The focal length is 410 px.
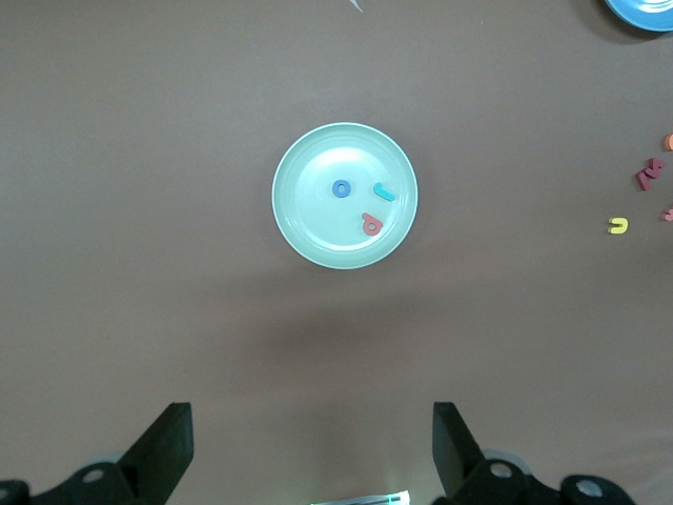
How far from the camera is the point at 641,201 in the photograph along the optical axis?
0.591 m

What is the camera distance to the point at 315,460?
663 mm

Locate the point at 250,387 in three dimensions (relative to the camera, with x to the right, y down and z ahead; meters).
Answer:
(-0.139, 0.203, 0.633)

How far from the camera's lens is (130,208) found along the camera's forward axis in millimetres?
571

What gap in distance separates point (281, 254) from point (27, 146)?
0.372 meters

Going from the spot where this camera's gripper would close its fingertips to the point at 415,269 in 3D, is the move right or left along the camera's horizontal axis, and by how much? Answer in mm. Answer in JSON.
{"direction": "right", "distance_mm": 122}

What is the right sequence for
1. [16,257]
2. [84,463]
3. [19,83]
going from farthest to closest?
1. [84,463]
2. [16,257]
3. [19,83]

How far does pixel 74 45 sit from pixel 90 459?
616 mm

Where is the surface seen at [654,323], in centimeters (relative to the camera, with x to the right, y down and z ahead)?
(49.2, 10.4, 63.1)

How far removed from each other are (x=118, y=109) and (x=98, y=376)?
39.5cm

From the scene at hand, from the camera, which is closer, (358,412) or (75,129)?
(75,129)

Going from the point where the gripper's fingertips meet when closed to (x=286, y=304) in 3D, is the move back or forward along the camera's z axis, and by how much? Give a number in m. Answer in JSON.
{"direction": "forward", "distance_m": 0.443}

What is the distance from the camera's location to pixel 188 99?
544 mm

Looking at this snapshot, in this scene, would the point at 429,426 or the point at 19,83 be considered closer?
the point at 19,83

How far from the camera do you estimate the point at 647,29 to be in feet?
1.739

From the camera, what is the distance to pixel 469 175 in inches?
22.69

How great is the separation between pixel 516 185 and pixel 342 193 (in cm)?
25.1

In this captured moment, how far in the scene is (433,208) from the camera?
1.918 feet

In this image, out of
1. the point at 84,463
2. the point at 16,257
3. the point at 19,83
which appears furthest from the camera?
the point at 84,463

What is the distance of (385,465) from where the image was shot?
26.33 inches

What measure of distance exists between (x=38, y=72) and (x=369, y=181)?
1.510 feet

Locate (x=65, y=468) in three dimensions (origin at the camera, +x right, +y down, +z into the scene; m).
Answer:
(-0.443, 0.342, 0.652)

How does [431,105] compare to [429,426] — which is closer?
[431,105]

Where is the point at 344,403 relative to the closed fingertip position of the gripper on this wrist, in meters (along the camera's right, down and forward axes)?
(0.017, 0.169, 0.479)

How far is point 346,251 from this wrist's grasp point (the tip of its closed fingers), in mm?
424

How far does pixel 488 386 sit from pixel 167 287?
0.517 meters

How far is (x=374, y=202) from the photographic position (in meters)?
0.576
